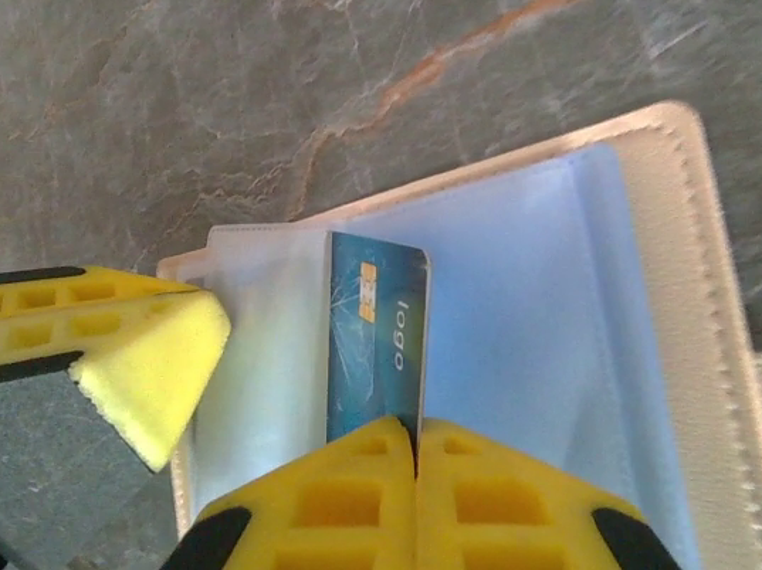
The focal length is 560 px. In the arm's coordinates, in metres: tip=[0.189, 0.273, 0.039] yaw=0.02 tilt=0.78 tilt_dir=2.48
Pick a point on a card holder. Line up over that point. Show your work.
Card holder: at (698, 287)
Spot straight below the gripper: (480, 419)
Offset right in the image ≈ 0.039 m
Offset up in the image ≈ 0.027 m
Image right, in the arm's axes = (cos(yaw), sin(yaw)) = (cos(0.02), sin(0.02)) = (1.000, 0.020)
Image up, in the arm's axes = (-sin(yaw), cos(yaw)) = (-0.020, 1.000)
Move = offset right × image right + offset up × image up = 0.039 × (1.000, 0.020) + 0.027 × (-0.020, 1.000) = (0.038, 0.028) m
Goal = tip + move = (0.189, 0.273) + (0.038, 0.028) = (0.227, 0.301) m
Distance to move = √(0.038² + 0.028²) = 0.047 m
Lined up before moving (within 0.02 m)? 0.047 ≥ 0.02, so no
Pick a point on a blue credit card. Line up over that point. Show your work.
Blue credit card: at (373, 329)
Spot straight below the gripper: (480, 419)
Offset right in the image ≈ -0.015 m
Offset up in the image ≈ 0.018 m
Image right, in the arm's axes = (cos(yaw), sin(yaw)) = (cos(0.02), sin(0.02)) = (1.000, 0.020)
Image up, in the arm's axes = (-sin(yaw), cos(yaw)) = (-0.020, 1.000)
Move = offset right × image right + offset up × image up = -0.015 × (1.000, 0.020) + 0.018 × (-0.020, 1.000) = (-0.015, 0.018) m
Goal = tip + move = (0.189, 0.273) + (-0.015, 0.018) = (0.174, 0.291) m
Distance to move = √((-0.015)² + 0.018²) = 0.023 m
Lined up before moving (within 0.02 m)? 0.023 ≥ 0.02, so no
